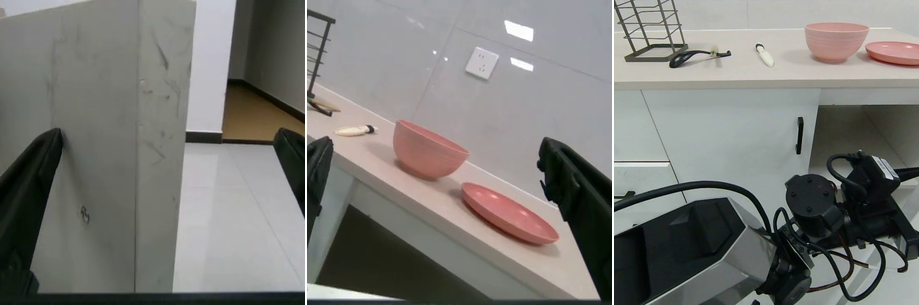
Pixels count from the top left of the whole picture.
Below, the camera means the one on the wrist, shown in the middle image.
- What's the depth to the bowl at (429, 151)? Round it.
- I'd say 44cm.
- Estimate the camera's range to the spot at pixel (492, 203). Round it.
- 53cm from the camera.
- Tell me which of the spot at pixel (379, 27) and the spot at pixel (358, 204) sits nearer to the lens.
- That would be the spot at pixel (358, 204).
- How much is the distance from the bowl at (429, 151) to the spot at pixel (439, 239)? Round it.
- About 14cm.
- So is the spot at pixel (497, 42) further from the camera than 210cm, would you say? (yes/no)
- no
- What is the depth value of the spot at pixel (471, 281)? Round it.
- 35cm from the camera.
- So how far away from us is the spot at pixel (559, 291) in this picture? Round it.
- It's 33cm away.
